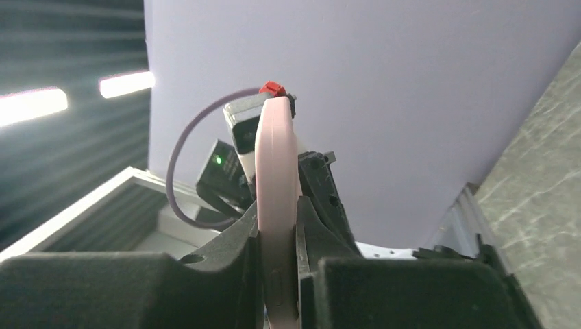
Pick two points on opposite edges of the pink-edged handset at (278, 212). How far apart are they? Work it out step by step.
True span ≈ 1.2 cm
Opposite edges: (257, 214), (296, 212)
Span in pixels = √((296 - 257)² + (214 - 212)²) = 39 px
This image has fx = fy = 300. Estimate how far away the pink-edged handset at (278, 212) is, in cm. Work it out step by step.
Depth = focal length × true span / span in pixels = 300 × 1.2 / 39 = 9.2 cm
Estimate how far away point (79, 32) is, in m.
2.10
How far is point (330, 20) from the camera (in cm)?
62.5
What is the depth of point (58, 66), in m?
2.06
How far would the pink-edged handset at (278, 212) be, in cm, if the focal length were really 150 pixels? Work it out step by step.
Depth = focal length × true span / span in pixels = 150 × 1.2 / 39 = 4.6 cm
